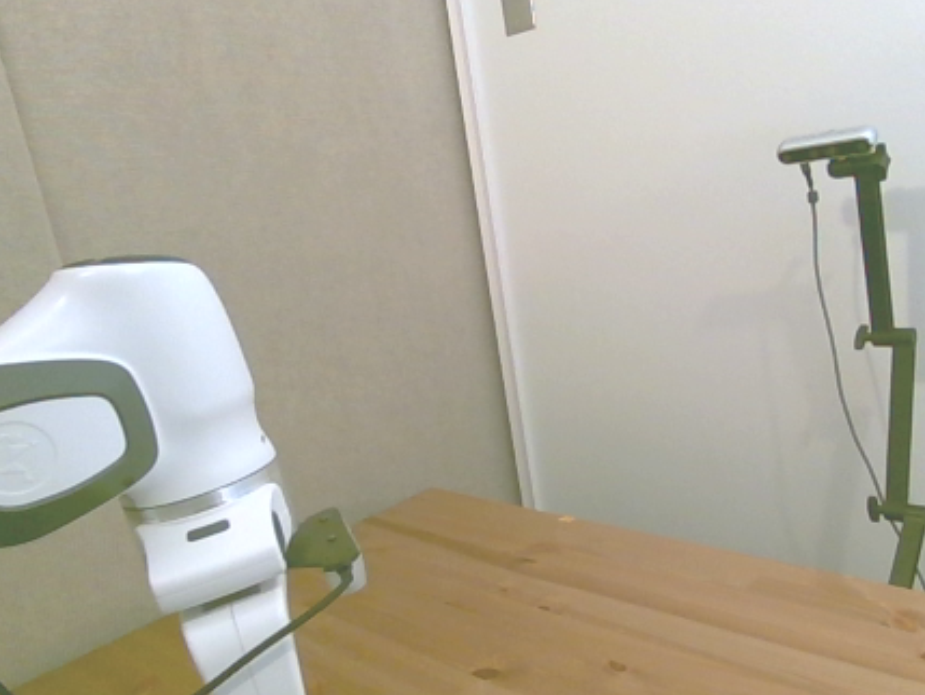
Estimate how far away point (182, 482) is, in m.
0.46
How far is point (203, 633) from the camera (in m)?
0.42
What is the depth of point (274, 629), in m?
0.43
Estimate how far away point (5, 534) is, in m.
0.40
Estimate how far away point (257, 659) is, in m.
0.43
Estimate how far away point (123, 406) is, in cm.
42.1
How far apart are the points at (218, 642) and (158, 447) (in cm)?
10.4
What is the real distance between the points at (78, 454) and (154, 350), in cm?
6.5
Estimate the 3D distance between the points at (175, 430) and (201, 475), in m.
0.03
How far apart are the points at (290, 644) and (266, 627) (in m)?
0.01
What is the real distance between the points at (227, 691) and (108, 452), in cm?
13.1
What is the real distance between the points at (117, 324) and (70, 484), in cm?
8.3
